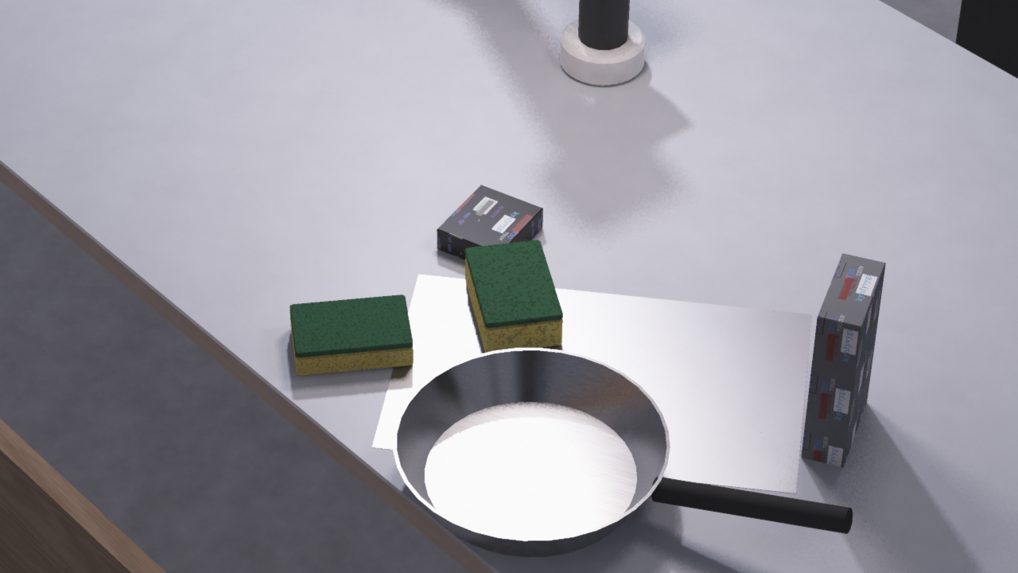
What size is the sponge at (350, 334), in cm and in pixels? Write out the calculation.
Physical size ≈ 10.8 cm
Edge pixels: (293, 340), (411, 329)
Apparent size = √((411 - 293)² + (340 - 329)²) = 119 px
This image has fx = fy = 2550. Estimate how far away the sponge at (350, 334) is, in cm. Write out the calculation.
Distance = focal length · physical size / apparent size = 2550 · 10.8 / 119 = 231.4 cm
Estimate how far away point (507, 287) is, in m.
2.372
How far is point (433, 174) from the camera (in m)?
2.564
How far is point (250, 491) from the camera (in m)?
3.515
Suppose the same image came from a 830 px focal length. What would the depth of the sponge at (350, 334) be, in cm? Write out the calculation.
Distance = focal length · physical size / apparent size = 830 · 10.8 / 119 = 75.3 cm
